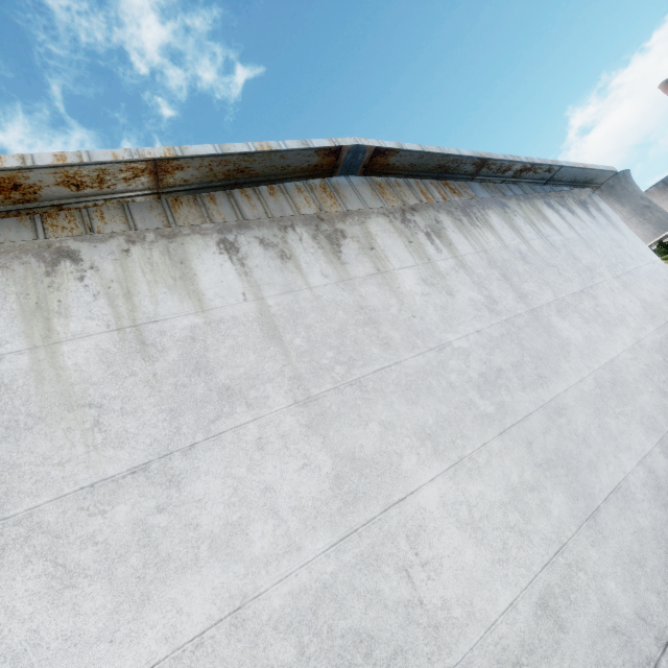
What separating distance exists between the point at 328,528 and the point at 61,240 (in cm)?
415

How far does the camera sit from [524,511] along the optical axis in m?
3.91

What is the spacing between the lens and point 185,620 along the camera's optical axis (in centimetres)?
253

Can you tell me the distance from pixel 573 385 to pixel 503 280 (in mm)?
2077

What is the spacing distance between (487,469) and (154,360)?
397cm

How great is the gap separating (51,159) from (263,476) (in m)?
3.88

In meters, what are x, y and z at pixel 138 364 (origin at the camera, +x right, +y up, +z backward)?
(-1.94, -0.31, -3.31)

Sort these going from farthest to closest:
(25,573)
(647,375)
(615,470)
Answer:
(647,375), (615,470), (25,573)

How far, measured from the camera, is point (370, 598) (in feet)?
9.80

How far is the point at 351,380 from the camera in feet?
13.2

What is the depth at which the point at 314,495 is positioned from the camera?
128 inches

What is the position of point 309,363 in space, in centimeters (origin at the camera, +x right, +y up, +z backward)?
(-29, -35, -394)

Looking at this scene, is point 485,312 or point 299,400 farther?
point 485,312

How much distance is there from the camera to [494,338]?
521cm

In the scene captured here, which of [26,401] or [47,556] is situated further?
[26,401]

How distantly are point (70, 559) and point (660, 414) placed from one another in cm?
811

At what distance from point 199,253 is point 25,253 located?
170 cm

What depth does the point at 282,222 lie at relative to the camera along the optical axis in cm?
493

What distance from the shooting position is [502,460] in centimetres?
416

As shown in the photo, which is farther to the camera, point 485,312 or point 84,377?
point 485,312

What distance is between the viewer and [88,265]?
364 centimetres

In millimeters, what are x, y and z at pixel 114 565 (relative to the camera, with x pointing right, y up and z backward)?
(-1678, -1766, -2551)

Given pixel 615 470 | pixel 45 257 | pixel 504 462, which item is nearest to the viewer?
pixel 45 257
